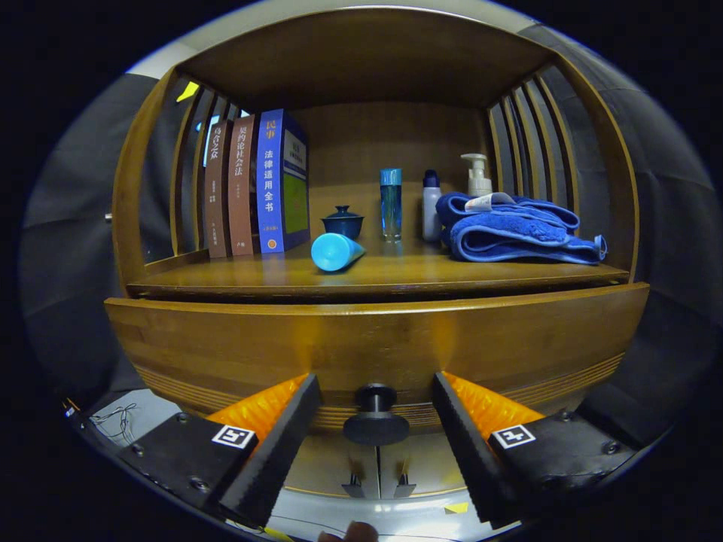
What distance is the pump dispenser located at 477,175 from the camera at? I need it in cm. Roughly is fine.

37 centimetres

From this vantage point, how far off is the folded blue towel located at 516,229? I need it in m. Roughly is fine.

0.19 metres

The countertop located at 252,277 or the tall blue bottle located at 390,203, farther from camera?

The tall blue bottle

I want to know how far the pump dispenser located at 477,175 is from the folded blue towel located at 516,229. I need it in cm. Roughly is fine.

24 centimetres

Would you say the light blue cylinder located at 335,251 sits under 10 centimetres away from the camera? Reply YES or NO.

NO

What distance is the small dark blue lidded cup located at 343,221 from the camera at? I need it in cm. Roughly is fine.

38 centimetres

